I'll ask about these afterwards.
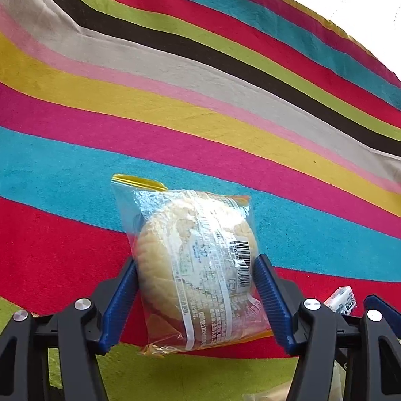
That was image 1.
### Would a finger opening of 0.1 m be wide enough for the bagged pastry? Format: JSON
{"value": true}

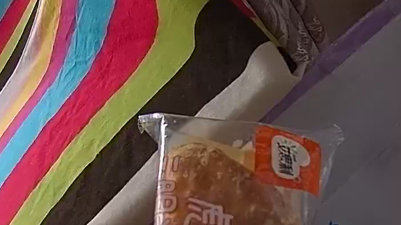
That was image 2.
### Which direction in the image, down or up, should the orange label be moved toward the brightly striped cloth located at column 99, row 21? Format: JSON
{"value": "up"}

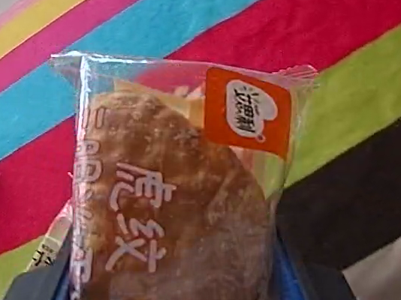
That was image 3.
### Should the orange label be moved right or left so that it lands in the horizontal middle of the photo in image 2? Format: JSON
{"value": "left"}

